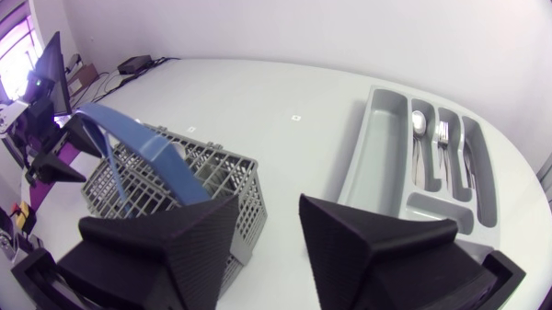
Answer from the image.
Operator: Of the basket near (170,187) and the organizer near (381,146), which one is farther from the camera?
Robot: the organizer
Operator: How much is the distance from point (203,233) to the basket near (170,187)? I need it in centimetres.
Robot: 4.8 centimetres
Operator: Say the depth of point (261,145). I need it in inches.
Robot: 15.2 inches
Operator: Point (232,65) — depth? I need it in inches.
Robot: 26.1 inches
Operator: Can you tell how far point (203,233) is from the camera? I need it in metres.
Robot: 0.075 metres
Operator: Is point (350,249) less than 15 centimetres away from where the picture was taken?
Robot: yes
